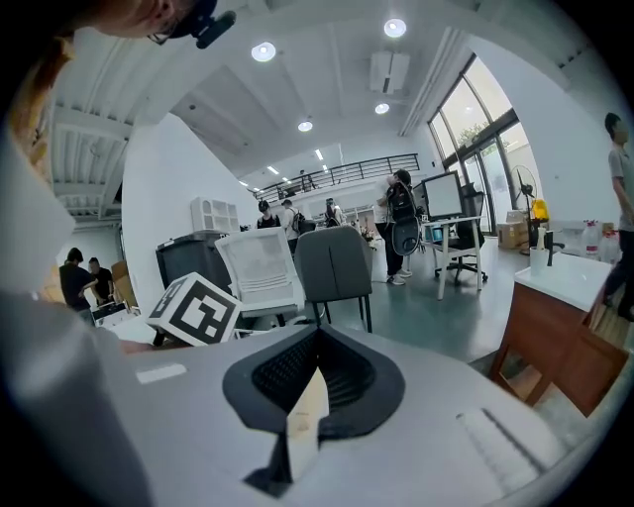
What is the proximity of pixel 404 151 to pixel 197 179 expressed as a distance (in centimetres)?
668.9

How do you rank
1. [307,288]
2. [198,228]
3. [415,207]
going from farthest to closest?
[198,228]
[415,207]
[307,288]

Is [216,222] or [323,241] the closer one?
[323,241]

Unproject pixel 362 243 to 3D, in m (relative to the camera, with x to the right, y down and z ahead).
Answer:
(0.210, -0.041, 0.723)

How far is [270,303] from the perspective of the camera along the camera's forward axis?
0.87 metres

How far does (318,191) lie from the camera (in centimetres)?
562.5

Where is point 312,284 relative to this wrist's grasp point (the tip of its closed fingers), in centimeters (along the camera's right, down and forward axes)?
(-3.2, 12.8, 68.9)

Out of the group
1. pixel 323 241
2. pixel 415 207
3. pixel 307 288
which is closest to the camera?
pixel 323 241

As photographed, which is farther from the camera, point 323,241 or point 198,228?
point 198,228

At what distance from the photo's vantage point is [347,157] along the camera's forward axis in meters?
5.25

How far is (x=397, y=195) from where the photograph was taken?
1535mm

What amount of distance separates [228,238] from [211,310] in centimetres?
78.2

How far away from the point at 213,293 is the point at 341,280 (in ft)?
2.27

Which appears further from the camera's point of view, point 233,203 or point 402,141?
point 402,141

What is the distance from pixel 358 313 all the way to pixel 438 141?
19.121 feet

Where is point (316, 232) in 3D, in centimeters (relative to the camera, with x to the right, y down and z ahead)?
(-1.6, -9.2, 70.9)

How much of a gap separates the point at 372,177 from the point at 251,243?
567.9cm

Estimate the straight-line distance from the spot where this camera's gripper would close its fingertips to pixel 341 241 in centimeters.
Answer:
62.6

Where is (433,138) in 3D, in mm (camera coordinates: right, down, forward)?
(3764, -3760, 3487)

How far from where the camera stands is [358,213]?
18.426 feet

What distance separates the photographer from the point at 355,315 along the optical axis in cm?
130.3

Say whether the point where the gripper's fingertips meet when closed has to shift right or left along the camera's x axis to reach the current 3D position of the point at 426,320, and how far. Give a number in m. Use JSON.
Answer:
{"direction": "right", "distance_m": 0.865}

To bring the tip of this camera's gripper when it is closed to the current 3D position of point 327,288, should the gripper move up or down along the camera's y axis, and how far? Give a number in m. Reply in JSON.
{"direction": "down", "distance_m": 0.151}

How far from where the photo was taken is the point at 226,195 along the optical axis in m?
2.96

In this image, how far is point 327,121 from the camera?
4512 millimetres

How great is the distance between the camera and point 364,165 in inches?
203.47

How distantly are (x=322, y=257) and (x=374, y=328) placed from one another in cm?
80.3
